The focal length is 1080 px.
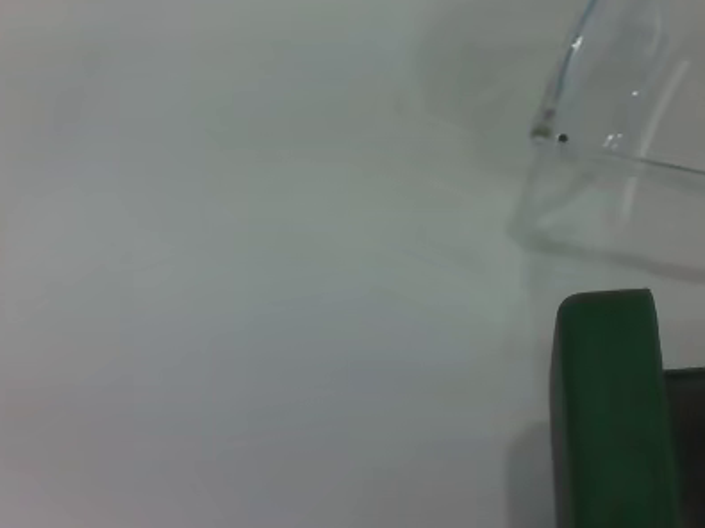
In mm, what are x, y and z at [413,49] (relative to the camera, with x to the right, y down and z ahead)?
(19, -66, 331)

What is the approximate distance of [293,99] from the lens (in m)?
0.341

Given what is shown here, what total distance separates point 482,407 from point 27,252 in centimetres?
16.3

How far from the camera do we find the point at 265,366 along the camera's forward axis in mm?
311

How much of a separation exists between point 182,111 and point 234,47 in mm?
27

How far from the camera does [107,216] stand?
0.351m

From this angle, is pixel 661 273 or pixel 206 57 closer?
pixel 661 273

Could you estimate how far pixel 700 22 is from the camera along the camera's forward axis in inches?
11.80

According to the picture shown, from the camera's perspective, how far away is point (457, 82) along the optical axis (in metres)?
0.321

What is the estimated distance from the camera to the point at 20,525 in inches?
12.68

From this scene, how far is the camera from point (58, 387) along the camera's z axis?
0.334 meters

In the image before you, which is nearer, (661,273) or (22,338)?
(661,273)

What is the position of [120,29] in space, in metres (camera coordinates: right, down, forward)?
(-0.081, -0.082, 0.378)

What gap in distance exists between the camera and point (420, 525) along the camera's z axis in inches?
11.04

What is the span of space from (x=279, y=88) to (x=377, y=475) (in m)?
0.128

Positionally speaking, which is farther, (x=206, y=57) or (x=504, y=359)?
(x=206, y=57)

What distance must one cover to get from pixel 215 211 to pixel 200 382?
0.054m

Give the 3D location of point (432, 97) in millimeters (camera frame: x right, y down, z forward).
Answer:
(24, -50, 323)

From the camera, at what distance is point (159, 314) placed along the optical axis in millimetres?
330

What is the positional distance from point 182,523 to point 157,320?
2.41 inches
